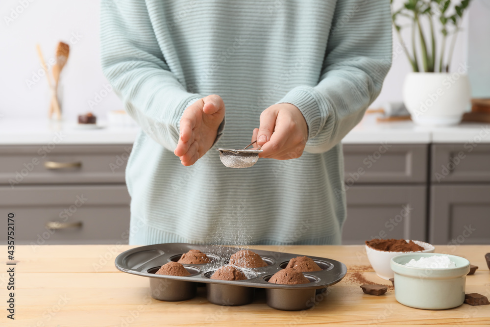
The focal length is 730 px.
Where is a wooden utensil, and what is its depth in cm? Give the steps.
Location: (58, 69)
Edge pixels: (50, 115), (63, 42)
Size in pixels = √((63 - 50)² + (115 - 42)²) = 74 px
Physical size ≈ 23.6 cm
Depth = focal length × physical size / size in pixels = 730 × 23.6 / 74 = 232.8 cm
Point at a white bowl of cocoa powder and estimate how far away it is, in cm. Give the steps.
Location: (390, 251)
Edge pixels: (367, 258), (431, 244)
Size in pixels = √((431 - 367)² + (258 - 244)²) = 66 px
Physical size ≈ 9.9 cm
Depth = focal length × physical size / size in pixels = 730 × 9.9 / 66 = 109.5 cm
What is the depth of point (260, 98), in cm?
125.6
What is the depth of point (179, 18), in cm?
123.4
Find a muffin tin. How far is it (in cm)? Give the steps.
Location: (227, 288)
Edge pixels: (115, 263), (336, 282)
Size in pixels = √((336 - 115)² + (282 - 263)²) = 222 px
Physical size ≈ 30.9 cm
Depth = focal length × physical size / size in pixels = 730 × 30.9 / 222 = 101.6 cm
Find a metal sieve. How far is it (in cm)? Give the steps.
Location: (239, 157)
Edge pixels: (219, 158), (261, 151)
Size in pixels = √((261 - 219)² + (158 - 151)²) = 43 px
Physical size ≈ 6.2 cm
Depth = focal length × physical size / size in pixels = 730 × 6.2 / 43 = 105.3 cm
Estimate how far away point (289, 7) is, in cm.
124.3
